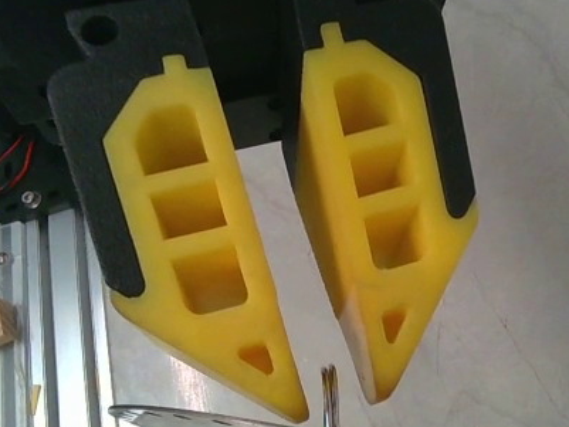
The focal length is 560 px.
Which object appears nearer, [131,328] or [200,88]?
[200,88]

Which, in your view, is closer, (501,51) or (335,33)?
(335,33)

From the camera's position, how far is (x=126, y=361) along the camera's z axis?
1.231 feet

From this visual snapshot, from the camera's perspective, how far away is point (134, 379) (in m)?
0.368

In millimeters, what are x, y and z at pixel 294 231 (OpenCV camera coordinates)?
(7, 13, 386)

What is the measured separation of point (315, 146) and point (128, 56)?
3.4 centimetres

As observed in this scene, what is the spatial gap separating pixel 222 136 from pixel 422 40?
0.039 metres

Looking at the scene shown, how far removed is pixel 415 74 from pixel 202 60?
3.6 cm

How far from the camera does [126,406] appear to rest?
356 millimetres

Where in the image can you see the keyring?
[328,403]

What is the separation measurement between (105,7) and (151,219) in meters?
0.037

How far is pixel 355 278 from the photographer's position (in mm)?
93

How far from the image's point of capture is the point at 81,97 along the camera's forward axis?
9.2cm

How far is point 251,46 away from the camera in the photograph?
0.396 ft

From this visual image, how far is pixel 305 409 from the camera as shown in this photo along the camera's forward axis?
0.308 feet

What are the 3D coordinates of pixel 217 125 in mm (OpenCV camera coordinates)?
(-11, -14, 93)

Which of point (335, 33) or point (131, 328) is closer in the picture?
point (335, 33)

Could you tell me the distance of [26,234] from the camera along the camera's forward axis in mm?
437
